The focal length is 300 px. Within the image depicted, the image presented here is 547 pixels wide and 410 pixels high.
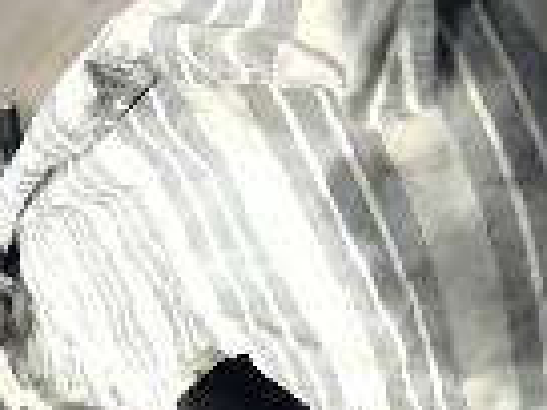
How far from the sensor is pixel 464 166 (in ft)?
0.290

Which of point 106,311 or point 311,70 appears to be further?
point 106,311

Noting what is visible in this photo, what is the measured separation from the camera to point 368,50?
0.228ft

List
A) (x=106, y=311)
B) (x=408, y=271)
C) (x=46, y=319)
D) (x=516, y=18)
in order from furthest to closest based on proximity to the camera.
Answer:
1. (x=46, y=319)
2. (x=106, y=311)
3. (x=408, y=271)
4. (x=516, y=18)

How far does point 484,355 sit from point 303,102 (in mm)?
119

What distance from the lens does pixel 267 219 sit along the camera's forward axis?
124 millimetres

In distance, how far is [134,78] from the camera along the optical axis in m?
0.110

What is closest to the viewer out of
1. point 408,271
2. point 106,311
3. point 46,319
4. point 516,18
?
point 516,18

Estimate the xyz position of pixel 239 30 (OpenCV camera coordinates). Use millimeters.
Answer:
(-9, -45, 71)

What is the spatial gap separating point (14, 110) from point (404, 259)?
1.181 feet

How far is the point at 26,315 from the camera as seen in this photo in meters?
0.281

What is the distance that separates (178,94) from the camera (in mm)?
115

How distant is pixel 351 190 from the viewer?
10.6 centimetres

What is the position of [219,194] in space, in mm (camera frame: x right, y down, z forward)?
(-24, -4, 131)

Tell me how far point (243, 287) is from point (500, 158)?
11.6 cm

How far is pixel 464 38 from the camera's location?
0.076 m

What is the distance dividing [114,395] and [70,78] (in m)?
0.256

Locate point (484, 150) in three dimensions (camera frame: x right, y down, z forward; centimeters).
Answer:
(6.7, -1.7, 8.4)

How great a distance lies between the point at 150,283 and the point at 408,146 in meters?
0.154

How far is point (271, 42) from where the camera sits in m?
0.069

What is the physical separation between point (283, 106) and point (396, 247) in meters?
0.065

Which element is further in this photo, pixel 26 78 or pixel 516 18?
pixel 26 78

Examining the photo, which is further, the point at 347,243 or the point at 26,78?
the point at 26,78
